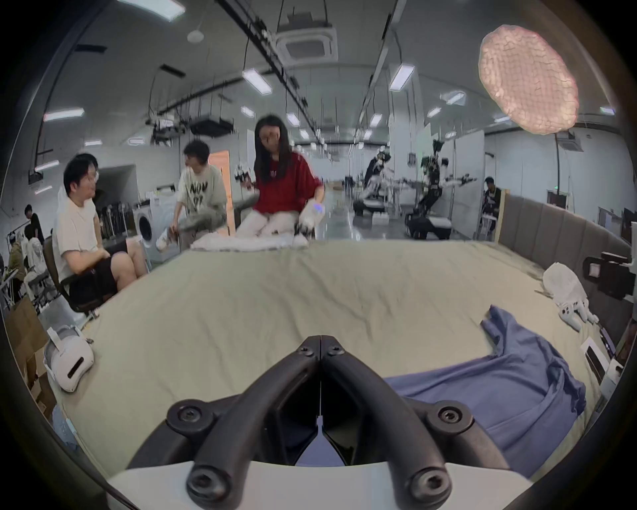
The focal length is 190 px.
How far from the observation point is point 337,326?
0.38 metres

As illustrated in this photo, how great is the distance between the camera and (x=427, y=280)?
54.4 centimetres

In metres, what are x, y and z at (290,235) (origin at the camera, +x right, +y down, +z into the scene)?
(-0.148, -0.102, 0.962)

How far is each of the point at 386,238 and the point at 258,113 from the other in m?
6.69

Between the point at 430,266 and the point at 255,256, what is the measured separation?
0.71 metres

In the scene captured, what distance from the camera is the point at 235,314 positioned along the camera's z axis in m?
0.41

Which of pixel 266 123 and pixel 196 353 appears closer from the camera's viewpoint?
pixel 196 353

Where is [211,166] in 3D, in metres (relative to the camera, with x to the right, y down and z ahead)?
(-0.908, -0.750, 1.311)

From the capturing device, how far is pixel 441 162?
6.408 feet

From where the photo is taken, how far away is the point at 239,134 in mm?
5468

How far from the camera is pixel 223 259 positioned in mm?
755

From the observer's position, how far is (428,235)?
2.35 meters

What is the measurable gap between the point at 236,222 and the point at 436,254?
132.2 centimetres

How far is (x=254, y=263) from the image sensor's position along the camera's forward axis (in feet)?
2.32

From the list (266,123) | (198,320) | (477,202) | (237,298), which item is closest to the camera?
(198,320)

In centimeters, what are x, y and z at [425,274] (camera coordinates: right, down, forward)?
(36.8, 6.5, 58.3)

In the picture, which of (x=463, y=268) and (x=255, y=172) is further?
(x=255, y=172)

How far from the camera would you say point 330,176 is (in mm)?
6836

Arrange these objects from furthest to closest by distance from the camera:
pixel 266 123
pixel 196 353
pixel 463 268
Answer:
pixel 266 123, pixel 463 268, pixel 196 353

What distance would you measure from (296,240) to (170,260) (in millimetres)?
657

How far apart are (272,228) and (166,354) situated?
92.5 centimetres

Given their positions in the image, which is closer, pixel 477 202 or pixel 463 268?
pixel 463 268

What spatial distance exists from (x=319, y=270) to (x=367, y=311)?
252mm
